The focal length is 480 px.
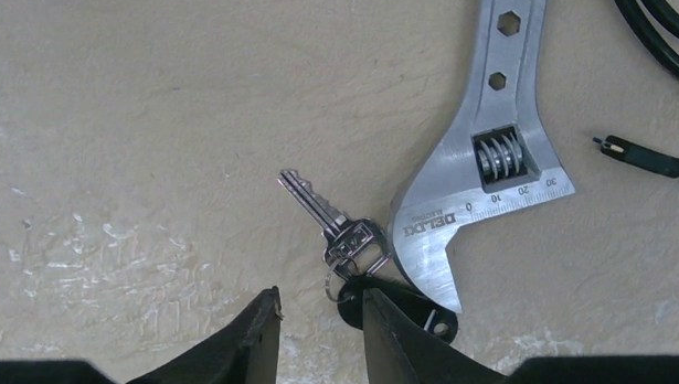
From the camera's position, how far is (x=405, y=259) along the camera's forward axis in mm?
173

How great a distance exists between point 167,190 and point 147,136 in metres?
0.022

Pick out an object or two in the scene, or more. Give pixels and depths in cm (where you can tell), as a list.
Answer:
- silver key (336, 223): 18.5 cm
- red-handled wrench (497, 145): 17.4 cm
- black tag (412, 310)

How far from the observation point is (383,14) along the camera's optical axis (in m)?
0.182

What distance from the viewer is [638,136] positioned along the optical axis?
0.186 m

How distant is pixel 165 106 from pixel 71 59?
4.0 centimetres

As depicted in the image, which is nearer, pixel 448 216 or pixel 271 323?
pixel 271 323

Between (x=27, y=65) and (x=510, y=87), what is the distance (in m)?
0.181

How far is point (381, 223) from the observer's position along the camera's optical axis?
7.38 inches

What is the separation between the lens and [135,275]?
0.609 feet

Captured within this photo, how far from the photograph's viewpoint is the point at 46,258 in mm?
184

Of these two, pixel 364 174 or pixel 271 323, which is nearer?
pixel 271 323

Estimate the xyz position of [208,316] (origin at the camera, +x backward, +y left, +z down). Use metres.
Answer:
(-0.187, 0.052, 0.049)

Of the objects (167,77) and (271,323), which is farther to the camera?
(167,77)

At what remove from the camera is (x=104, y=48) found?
0.592 feet

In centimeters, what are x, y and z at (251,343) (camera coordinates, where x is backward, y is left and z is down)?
(-9.3, 1.7, 3.0)

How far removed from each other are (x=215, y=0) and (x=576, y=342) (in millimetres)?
194

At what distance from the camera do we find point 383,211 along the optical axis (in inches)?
7.36
